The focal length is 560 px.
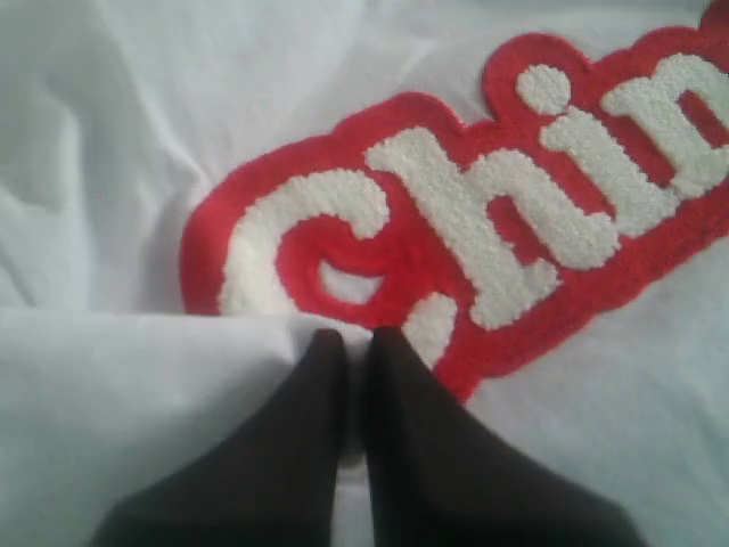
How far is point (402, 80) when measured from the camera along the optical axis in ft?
0.566

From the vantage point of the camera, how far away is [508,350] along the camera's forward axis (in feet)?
0.466

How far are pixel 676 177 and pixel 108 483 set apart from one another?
170 mm

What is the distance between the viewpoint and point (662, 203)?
0.164m

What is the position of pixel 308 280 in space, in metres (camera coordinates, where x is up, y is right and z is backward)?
(-0.008, -0.014, -0.143)

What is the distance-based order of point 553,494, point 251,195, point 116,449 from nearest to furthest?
point 553,494
point 116,449
point 251,195

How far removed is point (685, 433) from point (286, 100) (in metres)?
0.137

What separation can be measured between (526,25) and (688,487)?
14.0 cm

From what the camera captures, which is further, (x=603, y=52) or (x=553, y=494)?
(x=603, y=52)

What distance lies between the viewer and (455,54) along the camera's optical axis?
0.583ft

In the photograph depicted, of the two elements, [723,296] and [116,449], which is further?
[723,296]

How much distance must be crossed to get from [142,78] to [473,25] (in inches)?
4.06

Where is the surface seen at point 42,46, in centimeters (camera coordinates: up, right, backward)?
(5.5, -8.6, -15.3)

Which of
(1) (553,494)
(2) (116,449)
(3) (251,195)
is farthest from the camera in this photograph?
(3) (251,195)

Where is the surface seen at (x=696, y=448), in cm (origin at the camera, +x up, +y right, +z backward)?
(-4.8, 8.1, -13.7)

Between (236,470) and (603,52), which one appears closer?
(236,470)

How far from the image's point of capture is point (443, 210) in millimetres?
157

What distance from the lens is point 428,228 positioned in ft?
0.506

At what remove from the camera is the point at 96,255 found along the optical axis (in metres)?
0.139

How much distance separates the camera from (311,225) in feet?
0.494

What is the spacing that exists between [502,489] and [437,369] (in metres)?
0.072

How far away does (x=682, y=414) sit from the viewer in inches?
5.51

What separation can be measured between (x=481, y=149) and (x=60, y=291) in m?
0.117
